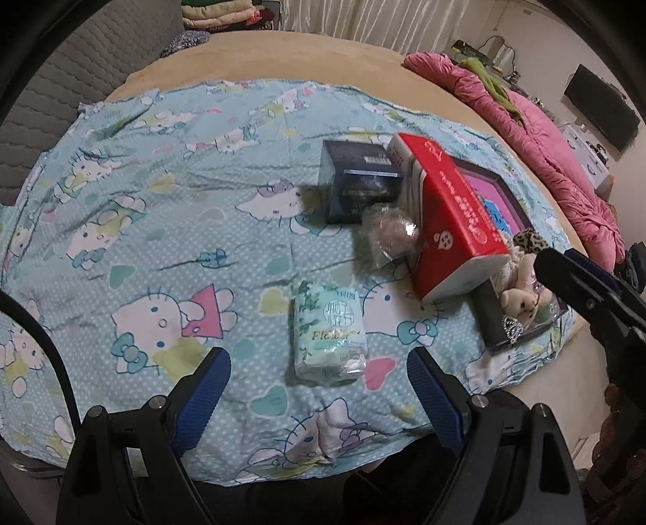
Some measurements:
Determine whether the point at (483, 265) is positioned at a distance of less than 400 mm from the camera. yes
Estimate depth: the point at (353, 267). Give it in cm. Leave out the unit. 24.4
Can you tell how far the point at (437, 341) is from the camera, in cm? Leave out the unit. 22.0
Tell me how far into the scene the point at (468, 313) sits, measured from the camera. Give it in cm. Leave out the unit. 24.7
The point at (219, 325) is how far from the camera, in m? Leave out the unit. 0.190
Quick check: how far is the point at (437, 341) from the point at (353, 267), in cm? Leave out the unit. 11.3
